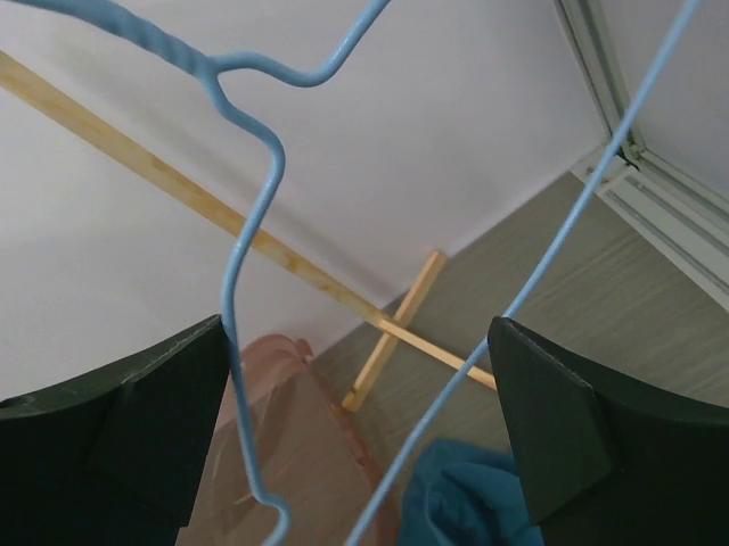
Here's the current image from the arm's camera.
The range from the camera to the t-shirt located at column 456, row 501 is 44.6 centimeters.
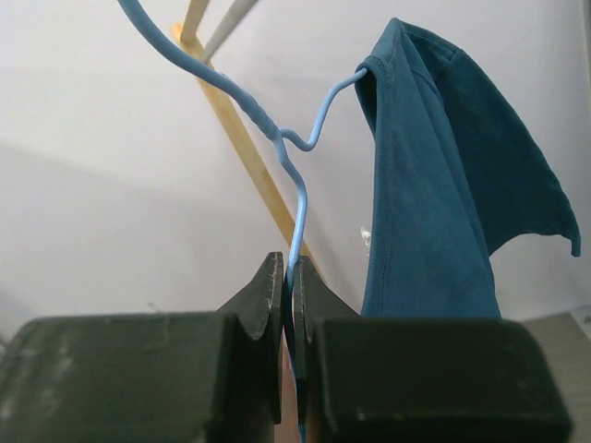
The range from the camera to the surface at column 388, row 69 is 20.1 centimeters.
